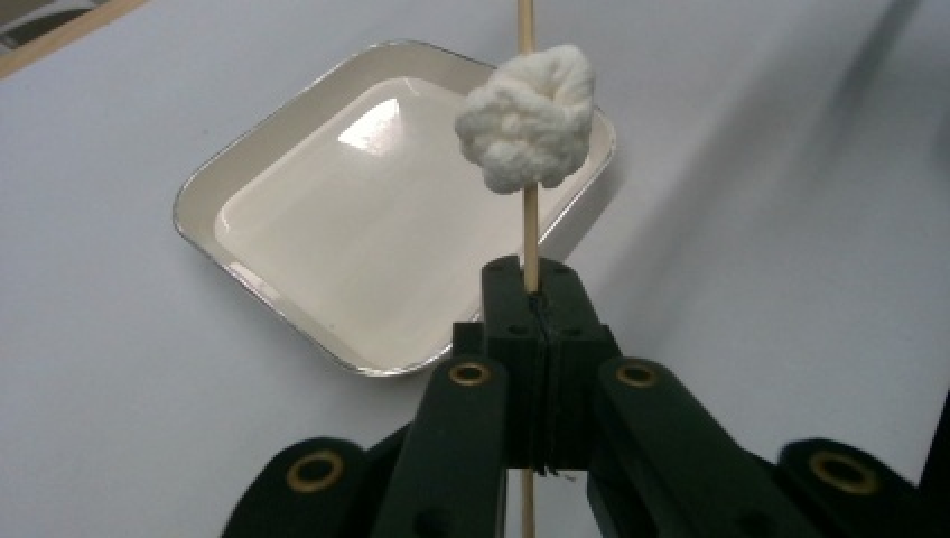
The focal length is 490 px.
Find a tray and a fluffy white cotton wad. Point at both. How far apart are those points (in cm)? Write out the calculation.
Tray: at (341, 209), depth ≈ 21.4 cm
Fluffy white cotton wad: at (523, 122), depth ≈ 8.8 cm
Gap across the image ≈ 6.7 cm
Depth gap = 21.4 − 8.8 = 12.6 cm
Total distance = √(gap across the image² + depth gap²) = √(6.7² + 12.6²) = 14.3 cm
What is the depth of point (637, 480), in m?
0.058
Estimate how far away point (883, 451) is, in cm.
13.7
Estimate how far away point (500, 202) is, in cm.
20.6
